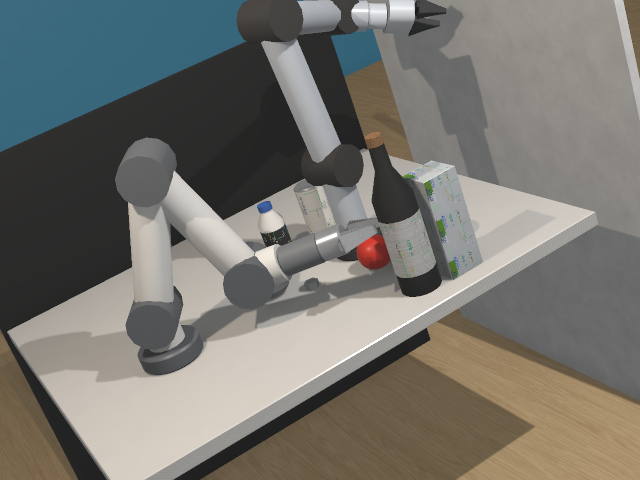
Not the pixel distance, the real one: how far is the box @ (445,218) from the point at (138,218) in m? 0.54 m
Not the pixel distance, the real one: how far is the can @ (314,206) from the bottle @ (401,224) in m? 0.42 m
Not the pixel distance, the real one: how far is the point at (621,200) from the point at (162,170) in m? 0.93 m
Not the pixel distance, the real one: how far is the point at (489,377) from the point at (97,153) in m? 1.12 m
